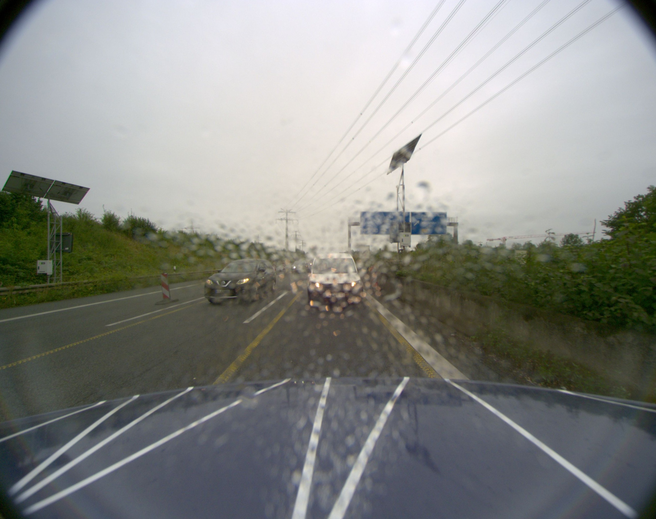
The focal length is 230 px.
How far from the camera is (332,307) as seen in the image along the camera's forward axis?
6822mm

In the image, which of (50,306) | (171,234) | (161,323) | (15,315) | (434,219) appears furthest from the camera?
(434,219)

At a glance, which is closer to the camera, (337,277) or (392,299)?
(337,277)

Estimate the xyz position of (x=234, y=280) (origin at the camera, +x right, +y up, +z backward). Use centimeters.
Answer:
(-339, -64, -820)

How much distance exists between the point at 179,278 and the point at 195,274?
9.98 feet

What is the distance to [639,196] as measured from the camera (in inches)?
1078

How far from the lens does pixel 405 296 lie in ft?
26.6

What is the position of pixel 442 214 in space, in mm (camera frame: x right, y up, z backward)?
(21023, 8826, -42648)

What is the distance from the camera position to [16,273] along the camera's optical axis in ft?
39.7

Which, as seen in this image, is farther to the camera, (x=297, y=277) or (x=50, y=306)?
(x=297, y=277)

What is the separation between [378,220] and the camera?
42642 millimetres

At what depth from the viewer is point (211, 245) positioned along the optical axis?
45.5 metres

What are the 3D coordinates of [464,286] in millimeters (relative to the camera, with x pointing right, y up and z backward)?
(2788, -514, -4769)

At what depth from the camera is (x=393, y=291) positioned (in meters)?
9.54

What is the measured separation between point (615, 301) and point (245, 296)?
832 cm

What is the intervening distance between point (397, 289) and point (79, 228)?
89.3ft

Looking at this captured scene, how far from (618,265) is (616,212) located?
1708 inches

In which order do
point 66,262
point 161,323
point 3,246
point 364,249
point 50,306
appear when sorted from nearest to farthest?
point 161,323 → point 50,306 → point 3,246 → point 66,262 → point 364,249

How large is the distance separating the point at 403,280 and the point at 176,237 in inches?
1488

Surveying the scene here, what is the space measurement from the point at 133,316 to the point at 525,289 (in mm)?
10243

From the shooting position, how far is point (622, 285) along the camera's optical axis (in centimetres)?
230

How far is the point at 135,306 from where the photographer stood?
929cm
